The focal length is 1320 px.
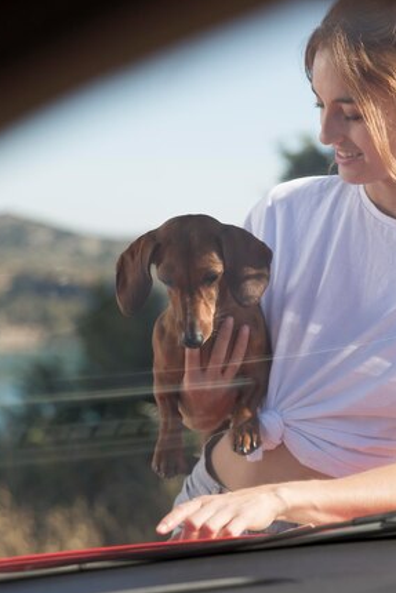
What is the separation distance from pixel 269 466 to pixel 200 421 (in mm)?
239

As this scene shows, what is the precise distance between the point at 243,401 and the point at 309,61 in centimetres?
100

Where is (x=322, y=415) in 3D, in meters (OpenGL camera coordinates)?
(0.36, -0.35, -3.83)

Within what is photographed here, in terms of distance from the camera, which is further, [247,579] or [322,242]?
[322,242]

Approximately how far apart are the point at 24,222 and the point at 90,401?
0.54 metres

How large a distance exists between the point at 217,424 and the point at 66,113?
1041 millimetres

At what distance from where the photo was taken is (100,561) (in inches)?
136

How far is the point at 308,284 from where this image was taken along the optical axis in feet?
12.6

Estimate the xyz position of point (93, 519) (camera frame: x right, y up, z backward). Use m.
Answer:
(-0.30, -0.65, -3.83)

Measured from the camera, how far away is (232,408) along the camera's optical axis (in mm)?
3826

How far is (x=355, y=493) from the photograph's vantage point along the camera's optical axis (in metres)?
3.65

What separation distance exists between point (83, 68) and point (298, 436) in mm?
1312

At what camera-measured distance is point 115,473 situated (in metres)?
3.90

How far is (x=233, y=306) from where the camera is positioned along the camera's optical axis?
382cm

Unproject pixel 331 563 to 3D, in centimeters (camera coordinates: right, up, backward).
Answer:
(35, -70, -345)

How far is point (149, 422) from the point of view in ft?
12.3

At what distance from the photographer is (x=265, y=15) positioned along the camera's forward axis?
395 cm

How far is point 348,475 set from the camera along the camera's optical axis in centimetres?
373

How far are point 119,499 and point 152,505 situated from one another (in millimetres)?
203
